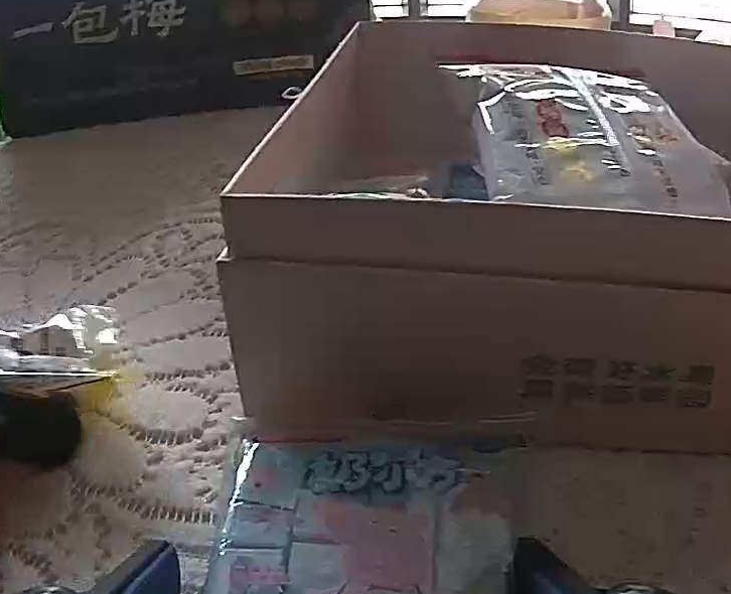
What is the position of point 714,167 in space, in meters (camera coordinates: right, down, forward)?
(0.117, -0.046, 0.231)

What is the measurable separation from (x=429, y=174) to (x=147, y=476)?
19.5 cm

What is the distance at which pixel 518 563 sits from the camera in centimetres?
13.1

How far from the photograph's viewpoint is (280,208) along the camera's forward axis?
0.563 ft

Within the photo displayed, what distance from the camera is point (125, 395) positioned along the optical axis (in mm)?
220

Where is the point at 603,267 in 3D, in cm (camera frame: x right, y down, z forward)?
(5.4, -0.7, 16.4)

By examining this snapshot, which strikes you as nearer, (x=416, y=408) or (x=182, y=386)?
(x=416, y=408)

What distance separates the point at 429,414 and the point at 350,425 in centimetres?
2.1

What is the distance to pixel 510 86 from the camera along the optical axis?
0.250 meters

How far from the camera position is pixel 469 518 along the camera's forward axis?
14.9 cm

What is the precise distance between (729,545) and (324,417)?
11.1 cm

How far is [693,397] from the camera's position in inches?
6.97

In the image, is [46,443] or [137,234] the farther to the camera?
[137,234]

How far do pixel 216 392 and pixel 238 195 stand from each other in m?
0.072

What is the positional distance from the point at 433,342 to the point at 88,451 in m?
0.102

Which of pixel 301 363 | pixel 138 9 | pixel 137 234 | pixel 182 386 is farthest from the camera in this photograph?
pixel 138 9

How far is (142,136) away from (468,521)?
339mm

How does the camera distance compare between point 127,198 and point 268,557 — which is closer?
point 268,557

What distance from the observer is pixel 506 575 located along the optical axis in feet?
0.448

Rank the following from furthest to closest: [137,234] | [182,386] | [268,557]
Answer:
[137,234] → [182,386] → [268,557]

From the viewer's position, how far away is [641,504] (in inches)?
6.81

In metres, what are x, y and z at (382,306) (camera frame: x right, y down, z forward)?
(0.004, 0.002, 0.179)

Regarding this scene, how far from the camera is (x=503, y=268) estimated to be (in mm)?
169
